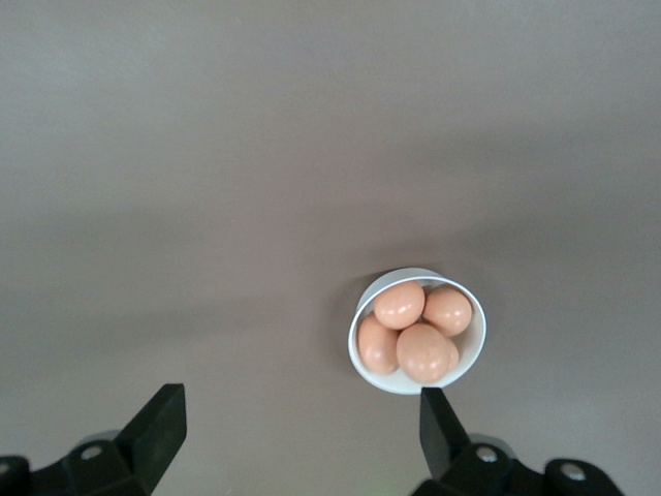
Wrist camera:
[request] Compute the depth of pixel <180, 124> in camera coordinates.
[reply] Close to 0.314 meters.
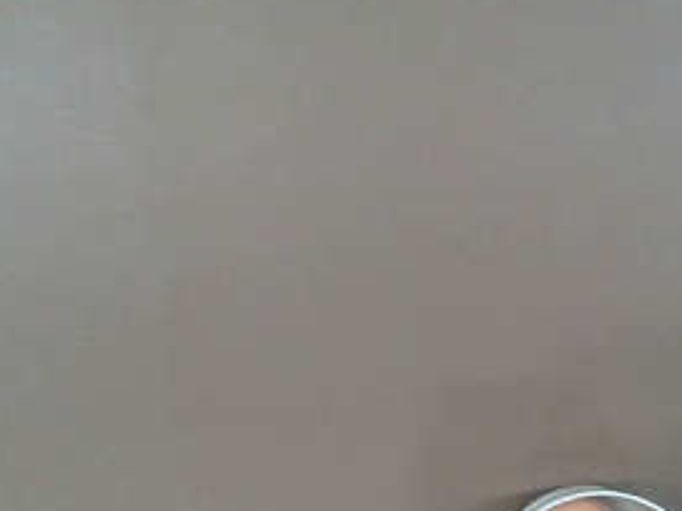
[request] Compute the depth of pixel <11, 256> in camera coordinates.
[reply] Close to 0.554 meters.
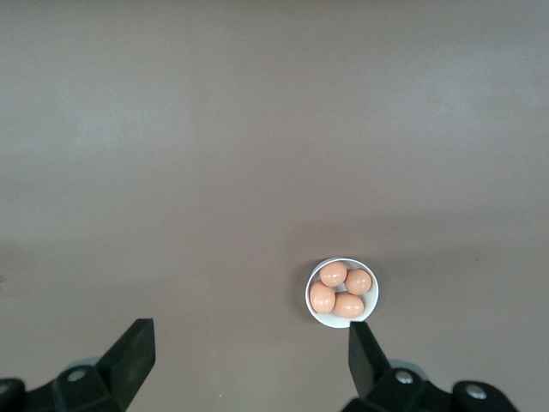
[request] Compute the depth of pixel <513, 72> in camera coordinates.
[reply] Close to 0.536 meters.
